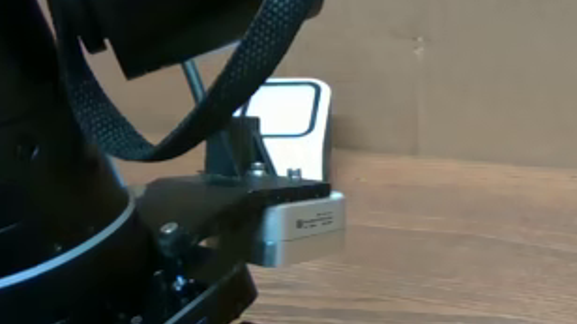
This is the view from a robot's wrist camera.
Operator: Find the depth of the point at column 295, row 57.
Robot: 66.9 centimeters.
Operator: ok so the point at column 341, row 255 and the point at column 489, row 154, which one is further away from the camera in this shot
Robot: The point at column 489, row 154.
Operator: Depth difference? the point at column 296, row 64 vs. the point at column 274, row 2.
Robot: 51.6 centimeters.
Operator: Is the point at column 152, row 311 at a shallower depth than the point at column 369, row 73? Write 1 for yes and 0 for no.
Robot: 1
Operator: The point at column 295, row 57 and the point at column 341, row 255: distance?
Robot: 27.1 centimeters.
Operator: Quick check: how far is the point at column 296, row 64 from the point at column 152, row 311?
Robot: 52.2 centimeters.
